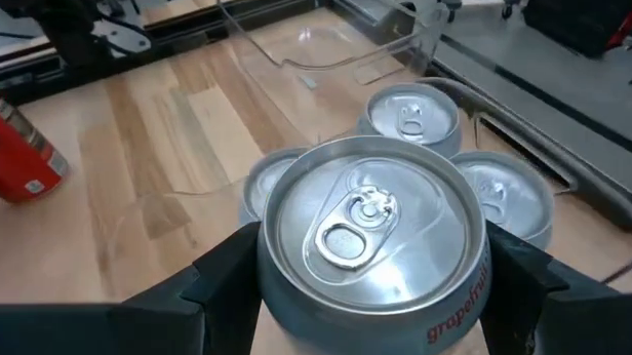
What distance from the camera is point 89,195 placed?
13.20 inches

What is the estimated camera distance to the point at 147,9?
1.817 ft

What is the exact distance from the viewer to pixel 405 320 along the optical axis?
2.67 inches

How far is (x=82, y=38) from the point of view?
1.405ft

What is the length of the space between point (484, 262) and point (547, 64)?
7.316 ft

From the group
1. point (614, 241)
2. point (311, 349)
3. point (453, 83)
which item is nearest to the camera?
point (311, 349)

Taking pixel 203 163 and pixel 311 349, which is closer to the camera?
pixel 311 349

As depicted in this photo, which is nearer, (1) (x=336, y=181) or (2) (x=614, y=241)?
(1) (x=336, y=181)

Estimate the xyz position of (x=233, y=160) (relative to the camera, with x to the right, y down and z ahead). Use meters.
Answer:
(-0.088, -0.018, 0.356)

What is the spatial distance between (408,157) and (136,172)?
33.5cm

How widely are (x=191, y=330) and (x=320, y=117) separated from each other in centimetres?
34.9

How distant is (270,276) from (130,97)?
0.44 m

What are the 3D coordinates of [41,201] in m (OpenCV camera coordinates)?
(-0.275, 0.024, 0.333)

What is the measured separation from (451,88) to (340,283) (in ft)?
1.25

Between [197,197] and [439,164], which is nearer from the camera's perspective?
[439,164]

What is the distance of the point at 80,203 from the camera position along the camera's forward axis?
1.080ft

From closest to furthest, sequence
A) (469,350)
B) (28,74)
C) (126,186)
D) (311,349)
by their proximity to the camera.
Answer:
(311,349), (469,350), (126,186), (28,74)

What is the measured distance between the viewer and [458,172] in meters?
0.09

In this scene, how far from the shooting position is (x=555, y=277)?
67 mm

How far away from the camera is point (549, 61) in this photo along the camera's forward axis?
6.021 feet

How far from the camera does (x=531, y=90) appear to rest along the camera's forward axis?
1737 millimetres

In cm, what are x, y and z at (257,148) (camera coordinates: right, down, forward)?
(-6.4, -3.2, 36.5)

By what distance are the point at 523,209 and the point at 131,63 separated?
50.8 centimetres
